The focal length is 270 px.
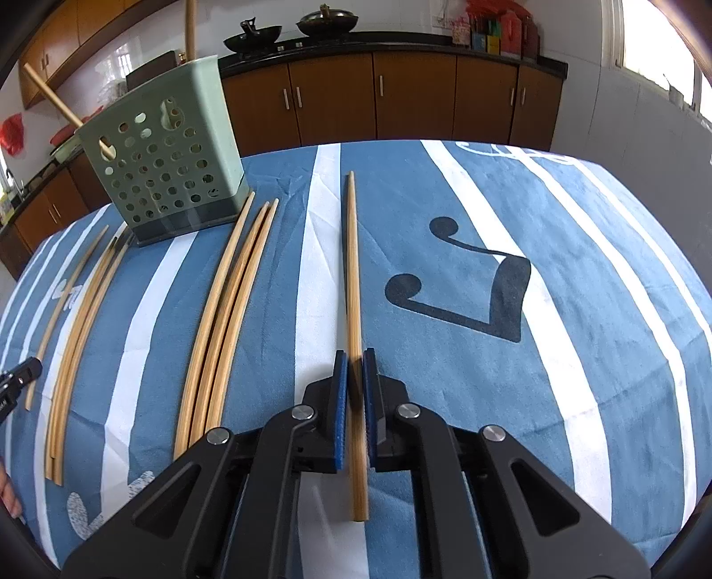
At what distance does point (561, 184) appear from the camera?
0.822 ft

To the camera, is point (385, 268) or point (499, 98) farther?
point (499, 98)

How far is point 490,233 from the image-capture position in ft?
0.62

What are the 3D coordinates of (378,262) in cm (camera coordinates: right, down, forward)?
(1.5, -1.7, 17.5)

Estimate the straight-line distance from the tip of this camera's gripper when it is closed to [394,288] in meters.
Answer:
0.05

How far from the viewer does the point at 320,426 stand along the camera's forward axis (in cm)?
7.4

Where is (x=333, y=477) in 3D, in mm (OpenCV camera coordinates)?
(-10, 80, 97)

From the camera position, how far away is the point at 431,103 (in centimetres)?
109.5

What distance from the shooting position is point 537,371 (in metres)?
0.12

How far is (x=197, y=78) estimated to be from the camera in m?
0.12

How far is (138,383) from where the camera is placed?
124 mm

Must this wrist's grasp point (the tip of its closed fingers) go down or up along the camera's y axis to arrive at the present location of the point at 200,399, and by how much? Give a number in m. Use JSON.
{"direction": "down", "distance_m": 0.020}

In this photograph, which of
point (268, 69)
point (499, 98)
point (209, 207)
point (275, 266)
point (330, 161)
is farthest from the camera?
point (499, 98)

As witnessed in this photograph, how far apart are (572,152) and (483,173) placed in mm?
1584

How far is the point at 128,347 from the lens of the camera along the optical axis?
0.460 feet

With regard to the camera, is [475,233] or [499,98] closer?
[475,233]

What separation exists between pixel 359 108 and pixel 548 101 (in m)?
1.14

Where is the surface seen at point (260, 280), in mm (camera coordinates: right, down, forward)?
(-62, -5, 171)

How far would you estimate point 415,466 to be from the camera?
62 mm

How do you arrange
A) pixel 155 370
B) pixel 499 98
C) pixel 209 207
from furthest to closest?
1. pixel 499 98
2. pixel 209 207
3. pixel 155 370

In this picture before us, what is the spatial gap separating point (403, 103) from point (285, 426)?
4.635 feet

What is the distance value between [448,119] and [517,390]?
1.46m

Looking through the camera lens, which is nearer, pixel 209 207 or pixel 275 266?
pixel 275 266

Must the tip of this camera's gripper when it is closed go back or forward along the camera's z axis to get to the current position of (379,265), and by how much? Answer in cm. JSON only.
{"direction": "forward", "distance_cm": 4.4}

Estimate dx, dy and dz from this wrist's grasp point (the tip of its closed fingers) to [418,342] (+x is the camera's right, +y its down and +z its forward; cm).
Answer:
(3.1, -0.9, 0.7)

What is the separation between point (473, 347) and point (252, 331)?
0.396ft

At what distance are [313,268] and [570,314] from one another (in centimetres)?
17.2
